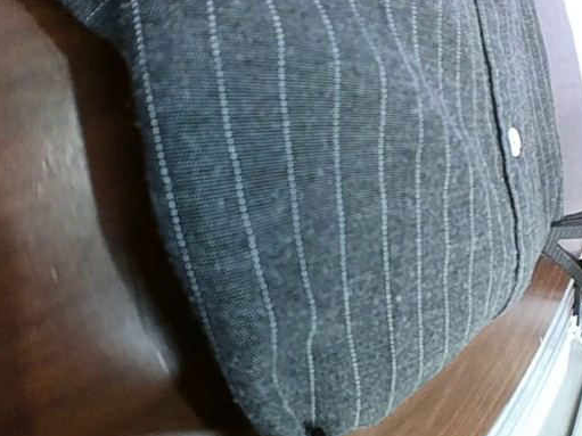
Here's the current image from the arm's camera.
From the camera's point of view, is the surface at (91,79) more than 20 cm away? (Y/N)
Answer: N.
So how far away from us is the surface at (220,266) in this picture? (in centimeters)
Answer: 7.4 cm.
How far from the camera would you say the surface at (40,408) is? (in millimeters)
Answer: 60 mm.
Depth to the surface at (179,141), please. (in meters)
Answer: 0.068 m.
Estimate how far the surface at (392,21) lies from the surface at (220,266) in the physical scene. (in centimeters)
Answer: 8.8 cm.
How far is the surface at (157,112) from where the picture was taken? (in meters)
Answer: 0.065 m.
